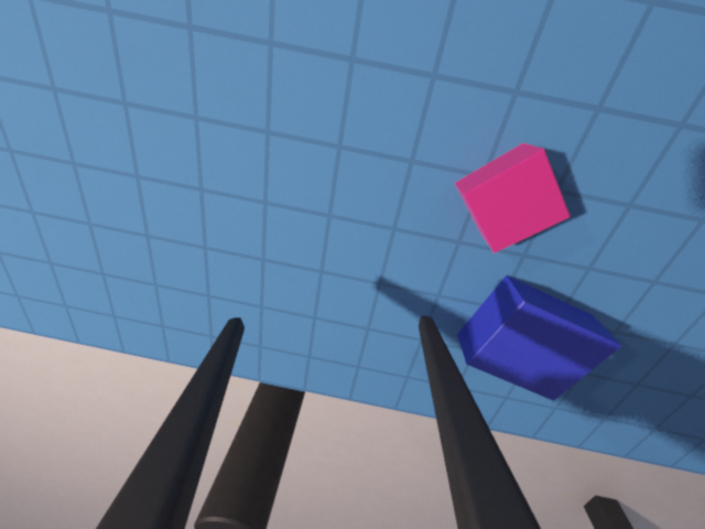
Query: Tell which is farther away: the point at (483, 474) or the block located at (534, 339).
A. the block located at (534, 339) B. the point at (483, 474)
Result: A
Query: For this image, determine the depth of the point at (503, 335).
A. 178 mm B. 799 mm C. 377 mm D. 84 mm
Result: A
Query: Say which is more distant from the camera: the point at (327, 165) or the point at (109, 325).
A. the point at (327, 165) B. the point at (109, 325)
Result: B
